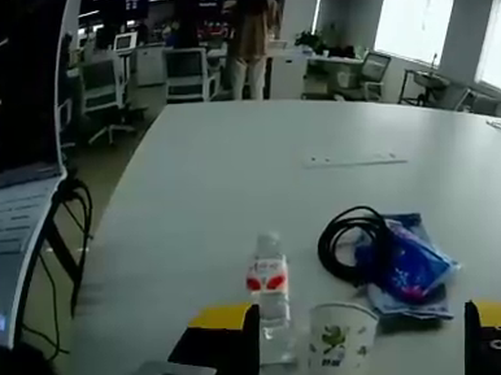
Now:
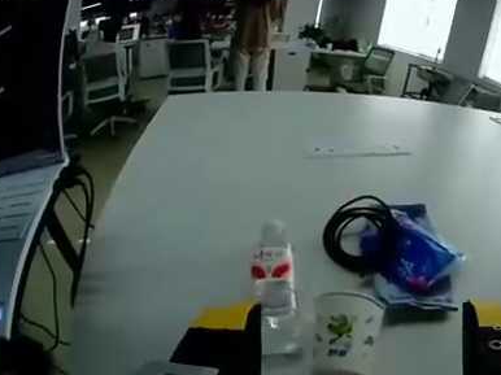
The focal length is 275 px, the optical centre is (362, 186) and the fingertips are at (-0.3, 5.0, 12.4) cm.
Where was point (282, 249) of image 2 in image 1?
[277, 261]
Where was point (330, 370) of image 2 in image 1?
out of view
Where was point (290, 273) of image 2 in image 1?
[285, 285]
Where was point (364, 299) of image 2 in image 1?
[357, 310]
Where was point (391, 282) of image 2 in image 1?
[385, 292]
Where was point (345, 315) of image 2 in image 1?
[339, 326]
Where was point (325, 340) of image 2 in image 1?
[319, 350]
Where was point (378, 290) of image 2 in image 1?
[372, 300]
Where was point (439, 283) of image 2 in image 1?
[434, 292]
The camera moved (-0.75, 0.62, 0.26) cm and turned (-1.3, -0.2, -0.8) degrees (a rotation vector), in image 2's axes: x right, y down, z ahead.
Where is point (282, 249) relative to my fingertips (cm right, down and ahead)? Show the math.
Match in image 1: (277, 261)
Lens distortion: small
With the camera's turn undone = (277, 261) rotated by (1.3, 0.2, 0.8) degrees = (278, 253)
Parallax in x = 278 - 282 = -4 px, too small to triangulate
Estimated depth: about 29.8 cm
Right of the camera: about -9.1 cm
Down from the camera: about 7.2 cm
Offset = (right, down, depth) - fingertips = (-9.1, 7.2, 29.8) - (-0.3, 5.0, 12.4) = (-8.8, 2.2, 17.4) cm
If I closed now, would that point be between the fingertips? no
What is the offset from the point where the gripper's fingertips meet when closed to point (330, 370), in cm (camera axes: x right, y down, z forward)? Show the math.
Match in image 1: out of view, so can't triangulate
Estimated depth: about 19.8 cm
Right of the camera: about -2.8 cm
Down from the camera: about 15.9 cm
Offset = (right, down, depth) - fingertips = (-2.8, 15.9, 19.8) - (-0.3, 5.0, 12.4) = (-2.5, 10.9, 7.4) cm
If I closed now, would that point be between the fingertips? no
